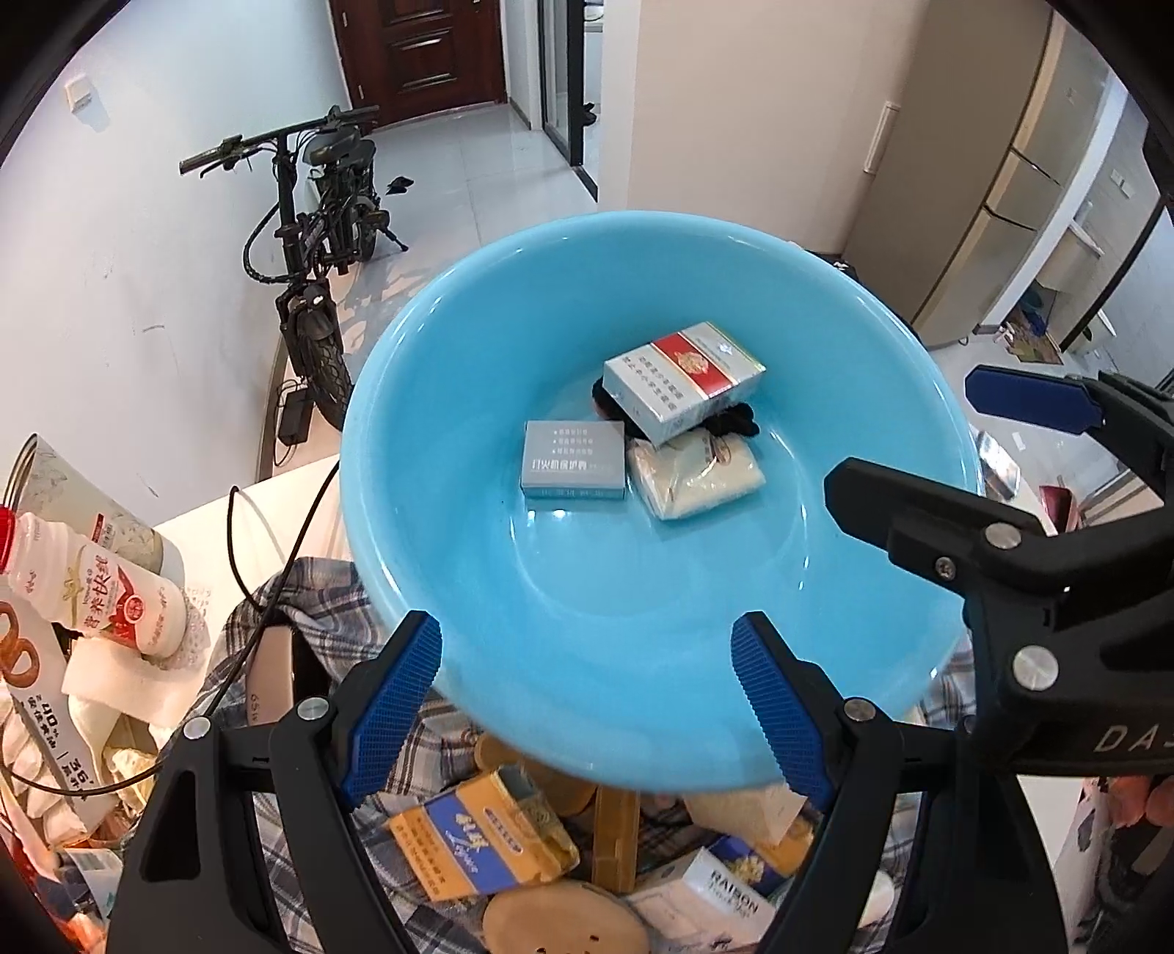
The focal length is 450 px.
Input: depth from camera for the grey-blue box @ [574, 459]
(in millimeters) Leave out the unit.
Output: 270
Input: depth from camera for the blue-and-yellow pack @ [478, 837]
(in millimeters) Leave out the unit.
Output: 151
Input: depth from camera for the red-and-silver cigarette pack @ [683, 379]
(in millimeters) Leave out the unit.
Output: 248
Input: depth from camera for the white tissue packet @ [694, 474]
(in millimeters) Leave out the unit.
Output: 264
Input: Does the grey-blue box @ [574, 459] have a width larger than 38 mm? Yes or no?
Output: yes
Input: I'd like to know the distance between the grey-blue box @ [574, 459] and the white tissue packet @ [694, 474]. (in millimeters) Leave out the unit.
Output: 72
